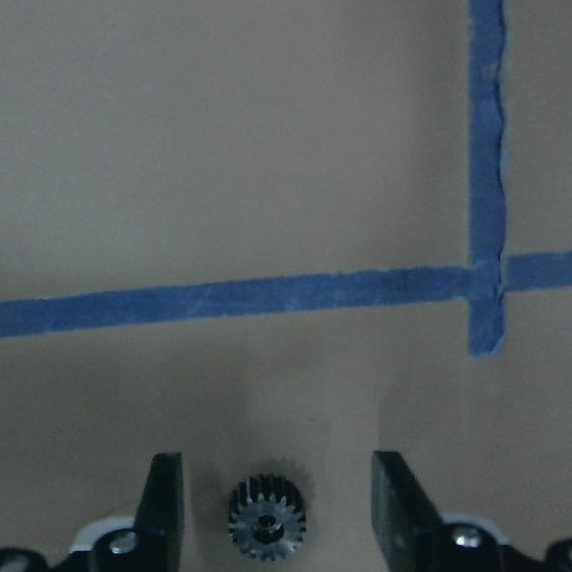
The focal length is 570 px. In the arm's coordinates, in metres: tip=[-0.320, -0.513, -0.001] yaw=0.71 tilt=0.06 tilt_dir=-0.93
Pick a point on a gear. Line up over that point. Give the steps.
Gear: pixel (268, 518)
Going straight down, the gripper lands at: (274, 473)
Offset right in the picture ≈ -0.002 m
Offset up in the picture ≈ -0.013 m
Picture right, in the arm's axes = (cos(yaw), sin(yaw)) = (cos(0.71), sin(0.71)) = (0.758, 0.652)
Picture up, in the arm's axes = (-sin(yaw), cos(yaw)) = (-0.652, 0.758)
Move = offset right · picture right + offset up · picture up = -0.002 · (0.758, 0.652) + (-0.013) · (-0.652, 0.758) = (0.007, -0.011) m
Goal = tip + move = (-0.320, -0.513) + (0.007, -0.011) = (-0.313, -0.524) m
Distance to move = √(0.007² + (-0.011)²) = 0.013 m
Lined up already (within 0.02 m)? 0.013 < 0.02, so yes
